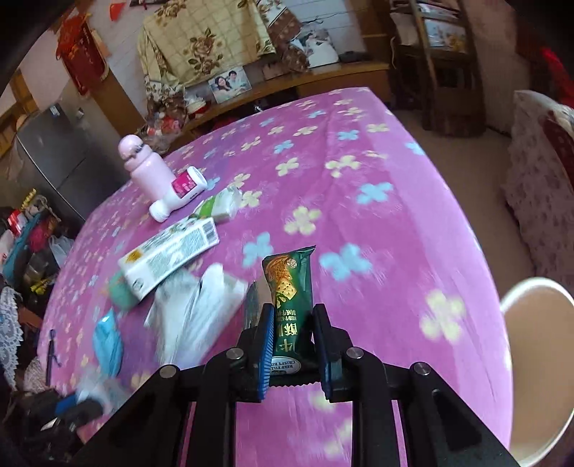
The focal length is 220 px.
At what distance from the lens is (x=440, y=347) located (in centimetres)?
12.1

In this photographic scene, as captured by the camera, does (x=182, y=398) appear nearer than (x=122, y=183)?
Yes

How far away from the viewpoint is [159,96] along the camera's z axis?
3.273 ft

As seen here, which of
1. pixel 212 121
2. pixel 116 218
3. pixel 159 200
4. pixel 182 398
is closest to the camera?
pixel 182 398

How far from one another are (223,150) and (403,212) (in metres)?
0.415

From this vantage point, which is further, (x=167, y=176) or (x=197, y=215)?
(x=167, y=176)

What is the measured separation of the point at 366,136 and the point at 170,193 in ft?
1.092

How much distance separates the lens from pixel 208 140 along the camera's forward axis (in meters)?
0.556

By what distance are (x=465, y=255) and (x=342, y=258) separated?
117 millimetres

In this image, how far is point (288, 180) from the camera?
0.943 ft

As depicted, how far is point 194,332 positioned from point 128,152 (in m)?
0.327

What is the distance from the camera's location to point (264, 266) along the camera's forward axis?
14.0cm

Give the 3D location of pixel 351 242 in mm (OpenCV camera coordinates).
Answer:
(57, -12, 199)

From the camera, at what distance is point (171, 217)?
1.161 feet

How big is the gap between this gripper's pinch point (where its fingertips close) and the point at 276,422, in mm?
89

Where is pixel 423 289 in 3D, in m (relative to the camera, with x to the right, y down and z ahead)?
(0.106, 0.027, 0.151)

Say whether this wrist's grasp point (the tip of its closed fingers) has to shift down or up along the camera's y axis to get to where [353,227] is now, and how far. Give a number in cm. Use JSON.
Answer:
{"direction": "up", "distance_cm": 6.3}

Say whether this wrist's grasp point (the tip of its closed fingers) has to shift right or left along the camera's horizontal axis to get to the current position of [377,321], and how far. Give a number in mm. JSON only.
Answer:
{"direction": "right", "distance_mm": 65}

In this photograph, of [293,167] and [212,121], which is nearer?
[293,167]

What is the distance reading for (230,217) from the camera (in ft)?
0.902

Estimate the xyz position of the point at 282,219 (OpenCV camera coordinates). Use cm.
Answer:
(-0.8, -4.0, 24.8)

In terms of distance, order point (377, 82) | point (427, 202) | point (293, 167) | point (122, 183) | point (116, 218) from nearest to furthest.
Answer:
point (427, 202) < point (293, 167) < point (116, 218) < point (377, 82) < point (122, 183)

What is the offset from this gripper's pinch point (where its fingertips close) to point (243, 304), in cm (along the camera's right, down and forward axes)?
(-4.5, 0.9, 7.2)

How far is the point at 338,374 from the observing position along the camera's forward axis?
7.1 centimetres

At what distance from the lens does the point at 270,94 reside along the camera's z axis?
3.564 feet

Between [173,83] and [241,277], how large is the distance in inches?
63.67

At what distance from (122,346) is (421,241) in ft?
1.233
